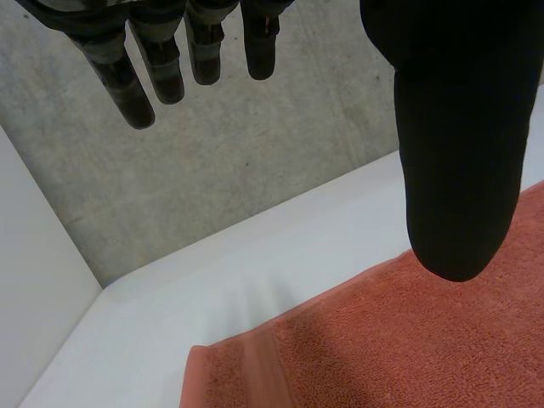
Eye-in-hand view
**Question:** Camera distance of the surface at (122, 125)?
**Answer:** ~61 cm.

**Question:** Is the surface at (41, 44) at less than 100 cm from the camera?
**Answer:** Yes.

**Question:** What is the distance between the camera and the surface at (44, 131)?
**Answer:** ~59 cm.

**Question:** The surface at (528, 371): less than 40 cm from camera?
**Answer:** Yes.

